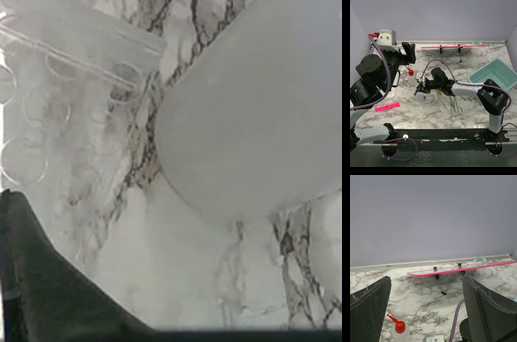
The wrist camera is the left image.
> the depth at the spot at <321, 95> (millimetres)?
~180 millimetres
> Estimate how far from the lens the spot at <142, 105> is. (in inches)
~10.5 inches
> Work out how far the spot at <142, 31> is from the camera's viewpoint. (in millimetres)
~270 millimetres
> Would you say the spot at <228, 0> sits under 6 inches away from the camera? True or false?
False
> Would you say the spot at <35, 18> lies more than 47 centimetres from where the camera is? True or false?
False
